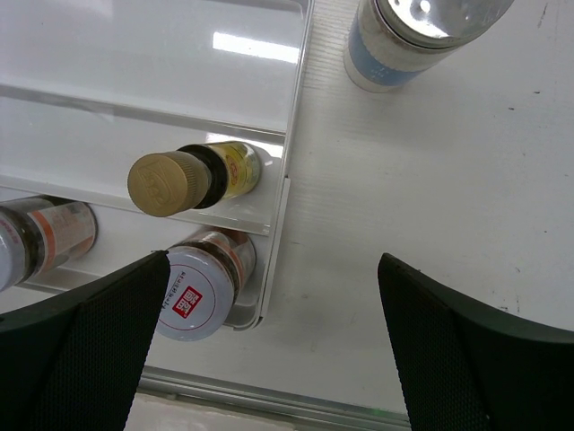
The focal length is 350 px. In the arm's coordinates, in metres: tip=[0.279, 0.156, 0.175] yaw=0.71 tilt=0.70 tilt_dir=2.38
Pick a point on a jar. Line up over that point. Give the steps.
Jar: at (212, 264)
Going straight down, the gripper lands at: (296, 203)
Offset right in the image ≈ -0.047 m
Offset up in the image ≈ -0.024 m
Image right, in the arm's axes = (cos(yaw), sin(yaw)) = (cos(0.71), sin(0.71)) = (0.758, 0.652)
Image up, in the arm's axes = (-sin(yaw), cos(yaw)) = (-0.652, 0.758)
Move = offset right * image right + offset up * image up = -0.047 * (0.758, 0.652) + (-0.024) * (-0.652, 0.758) = (-0.020, -0.049) m
New position = tip + move = (0.279, 0.156) + (-0.020, -0.049) = (0.259, 0.107) m
Distance to move = sqrt((-0.020)^2 + (-0.049)^2) = 0.053 m
Lined up to begin with (within 0.02 m)? 0.053 >= 0.02, so no
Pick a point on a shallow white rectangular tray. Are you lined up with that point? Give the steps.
Shallow white rectangular tray: at (110, 83)
Going straight down, the gripper lands at: (296, 203)
Offset right in the image ≈ -0.158 m
Offset up in the image ≈ 0.102 m
Image right, in the arm's axes = (cos(yaw), sin(yaw)) = (cos(0.71), sin(0.71)) = (0.758, 0.652)
Image up, in the arm's axes = (-sin(yaw), cos(yaw)) = (-0.652, 0.758)
Move = offset right * image right + offset up * image up = -0.158 * (0.758, 0.652) + 0.102 * (-0.652, 0.758) = (-0.186, -0.026) m
New position = tip + move = (0.279, 0.156) + (-0.186, -0.026) = (0.093, 0.130) m
Distance to move = sqrt((-0.186)^2 + (-0.026)^2) = 0.188 m
Lined up (within 0.02 m)? 0.188 >= 0.02, so no
